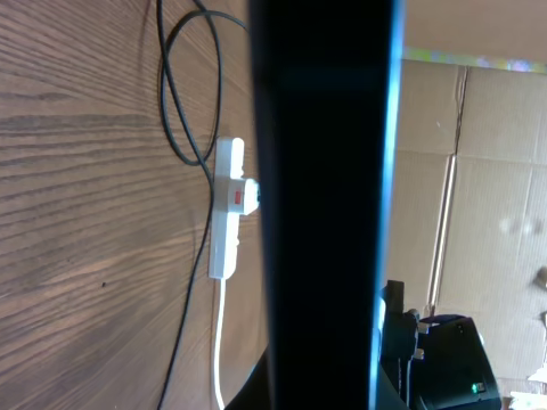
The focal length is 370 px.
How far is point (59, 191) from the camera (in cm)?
23.8
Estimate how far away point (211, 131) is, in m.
0.489
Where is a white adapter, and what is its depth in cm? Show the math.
Pixel: (235, 188)
Endpoints: (230, 277), (239, 138)
Size in pixels = sqrt((239 - 230)**2 + (277 - 138)**2) = 139 px
Physical size ~ 20.8 cm
Distance = focal length * physical size / size in pixels = 370 * 20.8 / 139 = 55.4 cm
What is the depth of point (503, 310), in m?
0.931
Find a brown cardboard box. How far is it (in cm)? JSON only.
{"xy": [538, 154], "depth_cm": 87.7}
